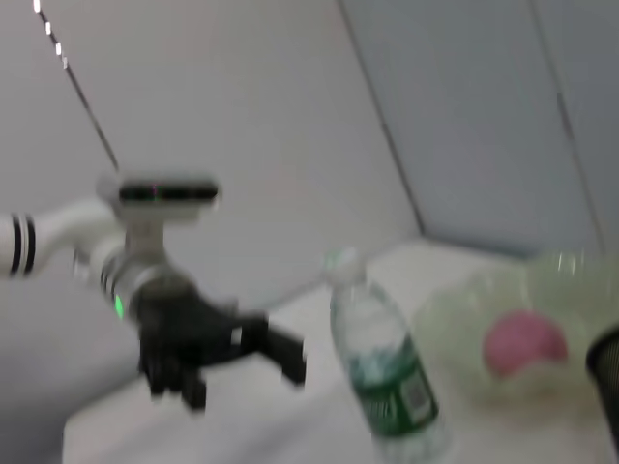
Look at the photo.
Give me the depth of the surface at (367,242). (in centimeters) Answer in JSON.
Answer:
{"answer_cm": 94.7}
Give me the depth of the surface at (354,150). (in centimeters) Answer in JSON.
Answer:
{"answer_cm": 91.5}
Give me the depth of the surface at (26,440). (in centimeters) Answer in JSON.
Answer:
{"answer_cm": 80.5}
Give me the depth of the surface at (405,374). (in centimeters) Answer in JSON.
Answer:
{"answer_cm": 43.2}
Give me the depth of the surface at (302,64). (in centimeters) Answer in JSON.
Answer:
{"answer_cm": 86.8}
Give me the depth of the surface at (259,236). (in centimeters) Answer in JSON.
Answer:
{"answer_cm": 88.9}
